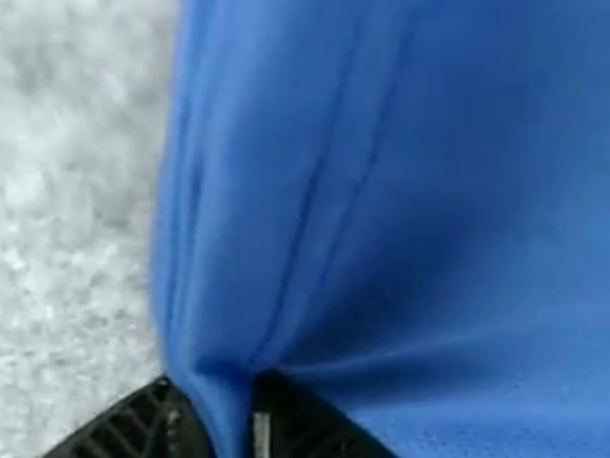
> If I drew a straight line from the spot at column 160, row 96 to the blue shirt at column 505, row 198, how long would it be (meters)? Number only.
0.04
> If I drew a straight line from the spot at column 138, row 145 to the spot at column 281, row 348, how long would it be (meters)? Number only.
0.03
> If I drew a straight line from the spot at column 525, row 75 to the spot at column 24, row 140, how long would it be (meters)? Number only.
0.05
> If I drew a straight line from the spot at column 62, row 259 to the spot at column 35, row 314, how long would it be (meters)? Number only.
0.01
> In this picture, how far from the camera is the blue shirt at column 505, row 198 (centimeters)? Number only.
10
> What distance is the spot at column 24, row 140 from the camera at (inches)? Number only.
3
